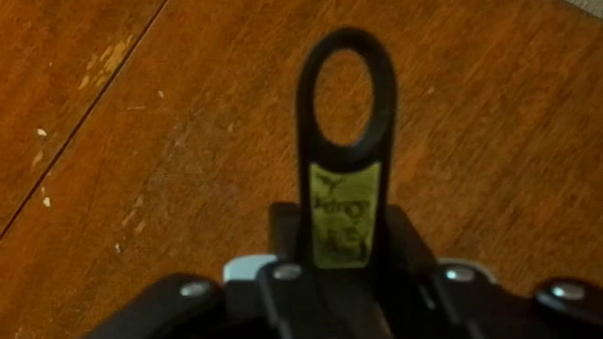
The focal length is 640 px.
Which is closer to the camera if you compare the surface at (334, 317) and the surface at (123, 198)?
The surface at (334, 317)
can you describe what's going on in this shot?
the camera is looking down at a worn, reddish-brown wooden surface with a dark seam and some pale specks on the left. in the middle there's a black object with an oval loop at the top and a yellowish label with dark markings. black gripper parts with metal screws sit along the bottom edge.
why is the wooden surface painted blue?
it isn't blue, it's reddish-brown
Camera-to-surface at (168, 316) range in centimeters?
About 10.9 cm
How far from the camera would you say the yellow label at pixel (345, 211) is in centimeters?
About 15.4 cm
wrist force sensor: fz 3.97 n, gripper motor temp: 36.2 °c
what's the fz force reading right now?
3.97 n
